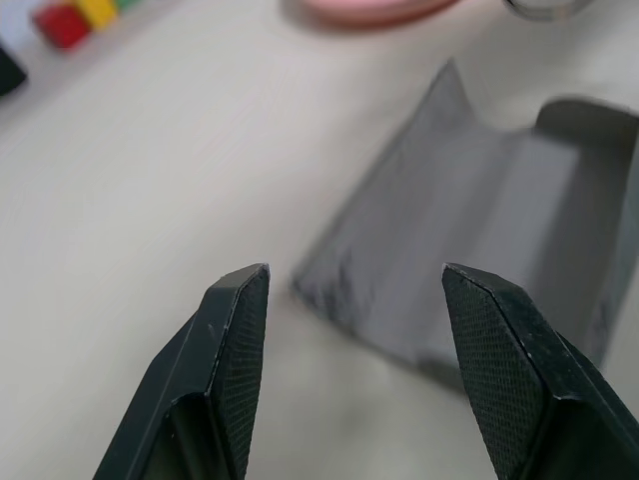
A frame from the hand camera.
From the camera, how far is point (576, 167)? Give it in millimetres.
194 millimetres.
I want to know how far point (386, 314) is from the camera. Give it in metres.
Depth: 0.180 metres.
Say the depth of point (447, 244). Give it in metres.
Approximately 0.191 metres.
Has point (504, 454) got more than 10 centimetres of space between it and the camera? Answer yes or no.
no
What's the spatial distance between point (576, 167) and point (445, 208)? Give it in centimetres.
About 6.7 centimetres apart.
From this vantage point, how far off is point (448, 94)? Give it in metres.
I'd say 0.241 metres.
